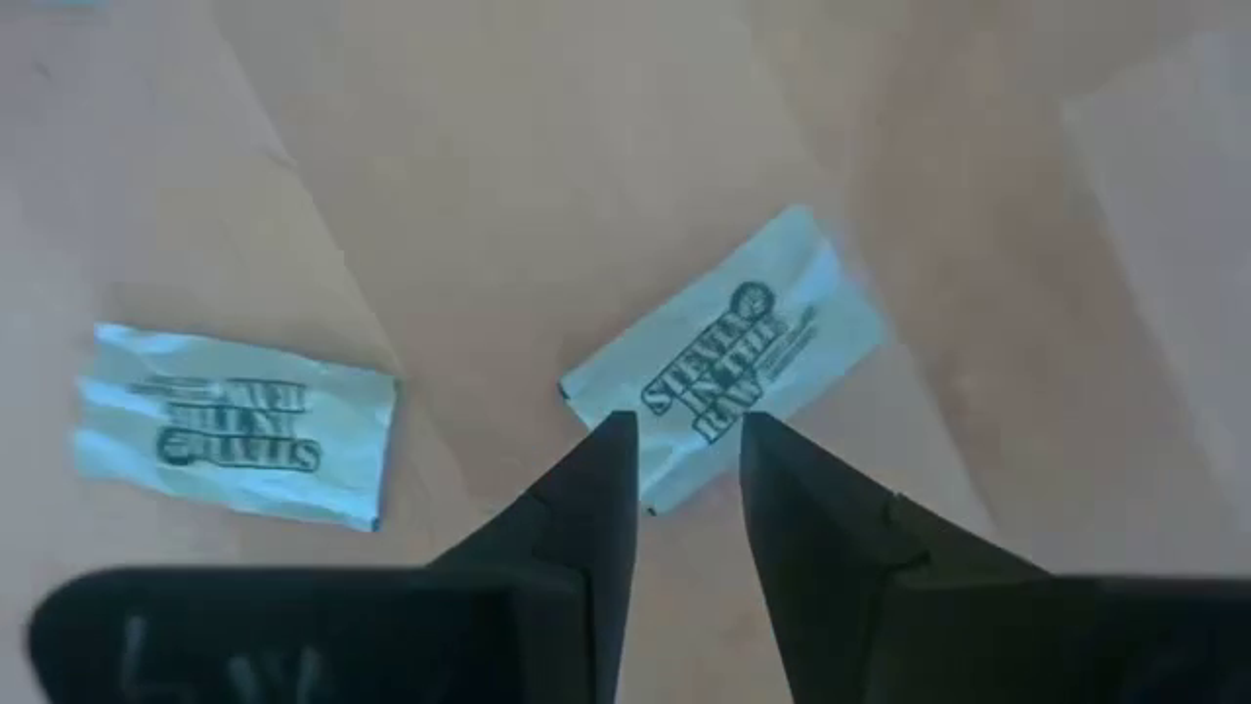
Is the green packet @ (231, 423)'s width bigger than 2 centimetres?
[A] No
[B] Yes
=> B
